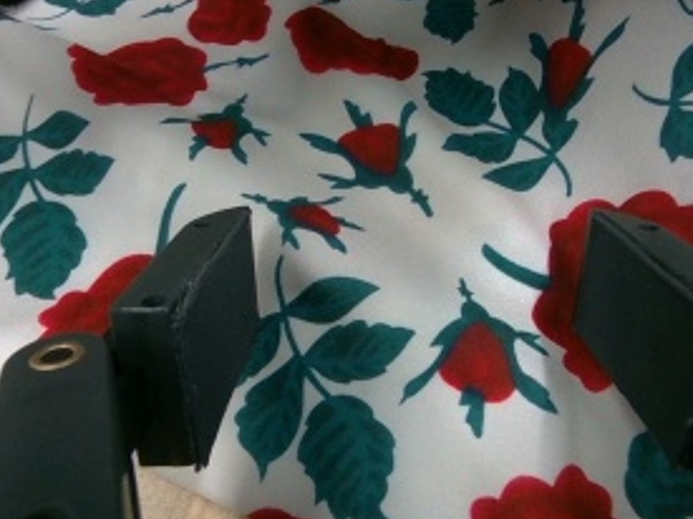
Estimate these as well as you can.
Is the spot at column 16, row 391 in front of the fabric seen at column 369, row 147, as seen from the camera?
yes

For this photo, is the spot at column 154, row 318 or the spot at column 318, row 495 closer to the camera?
Measured from the camera, the closer of the spot at column 154, row 318 and the spot at column 318, row 495 is the spot at column 154, row 318.

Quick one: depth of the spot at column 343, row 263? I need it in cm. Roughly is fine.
The distance between the camera and the spot at column 343, row 263 comes out to 11 cm.

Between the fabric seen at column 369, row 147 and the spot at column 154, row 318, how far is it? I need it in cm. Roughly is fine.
As the crow flies, the spot at column 154, row 318 to the fabric seen at column 369, row 147 is 9 cm.

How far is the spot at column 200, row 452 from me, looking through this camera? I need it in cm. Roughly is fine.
Seen from the camera, the spot at column 200, row 452 lies at a depth of 8 cm.

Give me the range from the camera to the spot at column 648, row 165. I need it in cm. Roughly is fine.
The distance between the camera and the spot at column 648, row 165 comes out to 12 cm.

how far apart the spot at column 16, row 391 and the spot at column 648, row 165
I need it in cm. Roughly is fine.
Taking depth into account, the spot at column 16, row 391 and the spot at column 648, row 165 are 12 cm apart.

